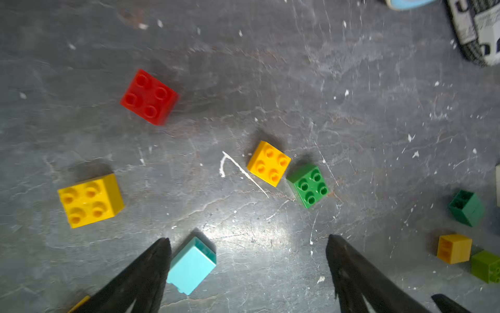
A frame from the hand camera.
**Question:** Which direction, left or right, aligns the end effector with the green brick at (308, 185)?
**Answer:** right

**Question:** For a student exercise: find the displacement, in the gripper frame, from the fingertips to the light blue brick at (191, 264). (in mm)
**Answer:** left by 57 millimetres, down by 81 millimetres and forward by 42 millimetres

**Question:** For the next grasp on the red brick at (148, 96), shift left or shift right?
**Answer:** left

**Question:** Operator check: the yellow brick at (90, 200) left or right of TCP?
**Answer:** left

**Question:** depth of the green brick at (308, 185)
(in mm)
**Answer:** 178 millimetres

**Question:** To aim at the red brick at (148, 96), must I shift up or down in what my camera sees?
**Answer:** up

**Question:** Would moving the gripper 100 millimetres in its pointing direction leave it still before the red brick at (148, 96)? Answer yes or no.
**Answer:** no

